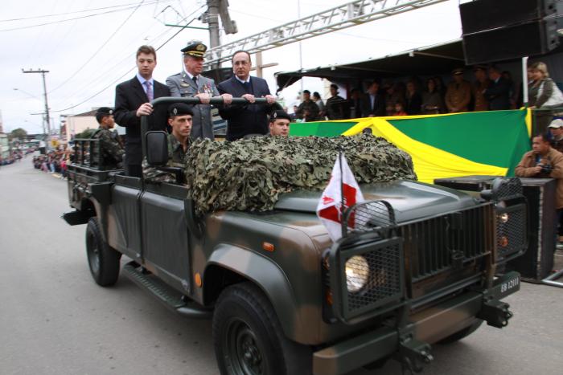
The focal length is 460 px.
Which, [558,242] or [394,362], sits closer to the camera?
[394,362]

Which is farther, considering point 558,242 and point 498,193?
point 558,242

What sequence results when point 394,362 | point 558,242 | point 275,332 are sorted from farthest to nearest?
point 558,242 > point 394,362 > point 275,332

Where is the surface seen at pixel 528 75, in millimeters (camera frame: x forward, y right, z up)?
(7395, 4003, 1815)

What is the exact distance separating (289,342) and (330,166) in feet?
4.25

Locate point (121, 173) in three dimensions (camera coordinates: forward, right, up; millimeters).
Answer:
(5023, -1770, 151)

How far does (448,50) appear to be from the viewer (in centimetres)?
935

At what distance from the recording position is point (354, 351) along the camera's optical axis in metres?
2.14

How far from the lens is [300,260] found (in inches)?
86.4

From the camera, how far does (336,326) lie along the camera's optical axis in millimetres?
2244

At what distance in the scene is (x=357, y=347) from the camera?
215 cm

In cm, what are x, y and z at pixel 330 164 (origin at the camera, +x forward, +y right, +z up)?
(318, 35, 16)

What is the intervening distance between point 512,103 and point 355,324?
25.0 ft

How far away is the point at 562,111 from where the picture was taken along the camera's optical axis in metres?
6.23

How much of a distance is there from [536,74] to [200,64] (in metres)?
5.10

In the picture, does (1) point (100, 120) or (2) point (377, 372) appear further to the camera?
(1) point (100, 120)

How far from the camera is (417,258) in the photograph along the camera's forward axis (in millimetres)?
2398

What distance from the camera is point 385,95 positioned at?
36.2 feet

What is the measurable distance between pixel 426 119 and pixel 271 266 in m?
6.42

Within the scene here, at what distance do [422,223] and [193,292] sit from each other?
5.44ft

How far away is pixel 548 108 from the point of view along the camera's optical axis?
6383mm

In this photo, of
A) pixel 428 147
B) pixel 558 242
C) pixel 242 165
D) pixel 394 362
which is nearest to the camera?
pixel 242 165

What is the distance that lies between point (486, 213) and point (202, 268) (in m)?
1.81
